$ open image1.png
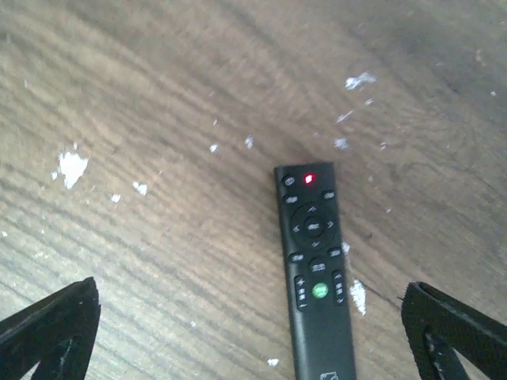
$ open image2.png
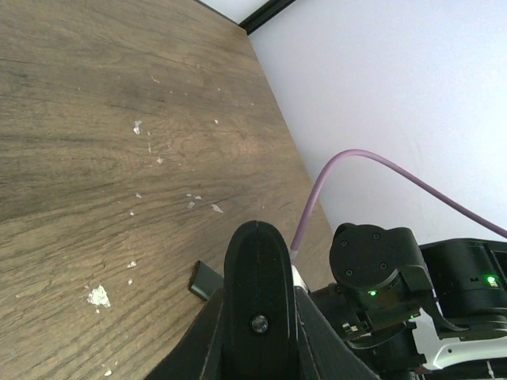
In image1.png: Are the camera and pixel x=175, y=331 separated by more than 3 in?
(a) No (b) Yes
b
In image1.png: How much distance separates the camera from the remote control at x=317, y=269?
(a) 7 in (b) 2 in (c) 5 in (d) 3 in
a
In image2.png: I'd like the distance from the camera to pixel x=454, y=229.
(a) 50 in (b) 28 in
b
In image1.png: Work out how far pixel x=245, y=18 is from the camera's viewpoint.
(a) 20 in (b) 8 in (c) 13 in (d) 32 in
b
